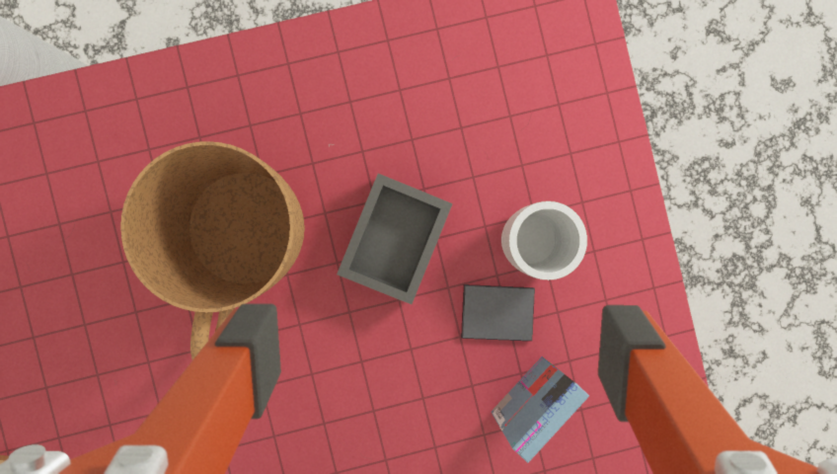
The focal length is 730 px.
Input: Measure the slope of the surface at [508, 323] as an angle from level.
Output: 0 degrees
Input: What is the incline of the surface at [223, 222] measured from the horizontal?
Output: 0 degrees
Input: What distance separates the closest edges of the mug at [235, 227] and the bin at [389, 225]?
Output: 3 centimeters
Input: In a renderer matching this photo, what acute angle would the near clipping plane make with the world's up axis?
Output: 87 degrees
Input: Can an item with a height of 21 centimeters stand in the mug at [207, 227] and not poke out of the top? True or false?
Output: false
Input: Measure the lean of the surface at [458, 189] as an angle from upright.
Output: 90 degrees
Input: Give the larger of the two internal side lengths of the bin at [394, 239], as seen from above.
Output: 6 centimeters
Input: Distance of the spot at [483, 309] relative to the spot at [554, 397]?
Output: 10 centimeters
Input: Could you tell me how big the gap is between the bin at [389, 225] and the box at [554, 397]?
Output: 10 centimeters
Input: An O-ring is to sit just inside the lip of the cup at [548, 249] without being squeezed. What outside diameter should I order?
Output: 4 centimeters
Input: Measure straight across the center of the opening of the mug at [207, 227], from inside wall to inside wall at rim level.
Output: 9 centimeters
